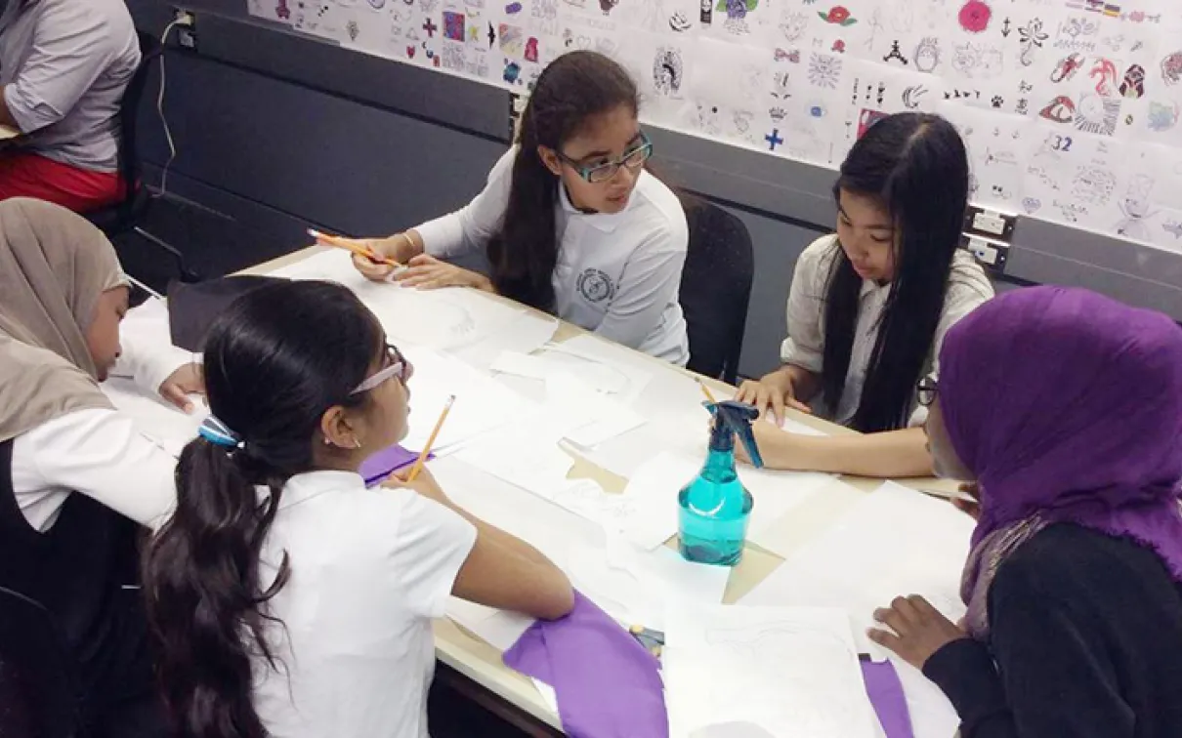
Determine the physical width of the spray bottle nozzle.
(A) 0.12 m
(B) 0.19 m
(C) 0.07 m
Answer:
C
Determine the physical width of the teal spray bottle.
(A) 0.04 m
(B) 0.09 m
Answer:
B
Determine the physical width of the girl with dark ponytail at (314,537).
(A) 0.12 m
(B) 0.23 m
(C) 0.45 m
(D) 0.06 m
Answer:
C
Give the depth of the pencil at (351,247) relative to the camera.
(A) 2.86 m
(B) 2.00 m
(C) 4.08 m
(D) 1.40 m
Answer:
A
Estimate the camera's range to the girl with dark ponytail at (314,537).
(A) 1.87 m
(B) 0.92 m
Answer:
A
What distance is the blue framed eyeglasses at (612,165) from the camera at?
(A) 5.61 m
(B) 11.78 m
(C) 2.67 m
(D) 24.75 m
Answer:
C
